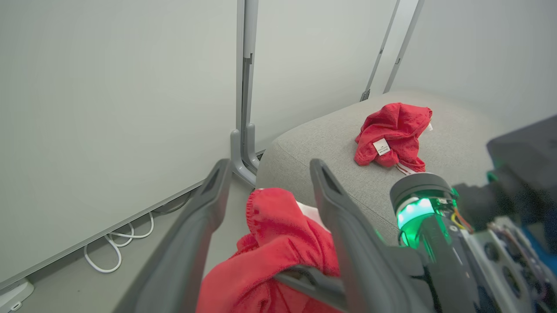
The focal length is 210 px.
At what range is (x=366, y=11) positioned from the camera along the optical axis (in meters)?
1.031

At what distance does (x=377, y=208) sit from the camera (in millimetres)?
401

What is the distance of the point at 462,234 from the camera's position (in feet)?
0.357

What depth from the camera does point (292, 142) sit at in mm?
562

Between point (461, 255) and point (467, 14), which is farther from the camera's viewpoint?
point (467, 14)

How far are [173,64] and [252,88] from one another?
0.281 metres

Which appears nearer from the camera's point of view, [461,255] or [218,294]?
[461,255]

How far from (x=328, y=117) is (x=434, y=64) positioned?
0.944 meters

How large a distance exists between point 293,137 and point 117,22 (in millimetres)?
456

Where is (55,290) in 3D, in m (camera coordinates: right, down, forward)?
(-0.572, 0.361, 0.501)

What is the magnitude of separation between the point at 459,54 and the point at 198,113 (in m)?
1.329

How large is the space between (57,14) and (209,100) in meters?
0.360

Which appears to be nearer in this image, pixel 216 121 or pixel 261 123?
pixel 216 121

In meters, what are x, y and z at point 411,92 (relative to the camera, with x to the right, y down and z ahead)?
(0.671, -0.290, 1.051)

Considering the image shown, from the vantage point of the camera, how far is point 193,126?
2.107 feet

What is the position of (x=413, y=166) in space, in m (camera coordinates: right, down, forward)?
(0.287, 0.034, 0.444)

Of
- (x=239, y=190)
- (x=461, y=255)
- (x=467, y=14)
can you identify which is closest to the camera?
(x=461, y=255)

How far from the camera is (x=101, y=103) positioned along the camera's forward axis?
44.4 centimetres

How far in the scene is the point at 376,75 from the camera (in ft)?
4.828

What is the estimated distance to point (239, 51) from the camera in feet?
2.106

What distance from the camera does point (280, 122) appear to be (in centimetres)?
96.8

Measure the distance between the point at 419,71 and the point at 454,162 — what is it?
0.996 metres

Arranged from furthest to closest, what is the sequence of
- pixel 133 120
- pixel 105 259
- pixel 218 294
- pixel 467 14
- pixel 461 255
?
pixel 467 14 → pixel 105 259 → pixel 133 120 → pixel 218 294 → pixel 461 255
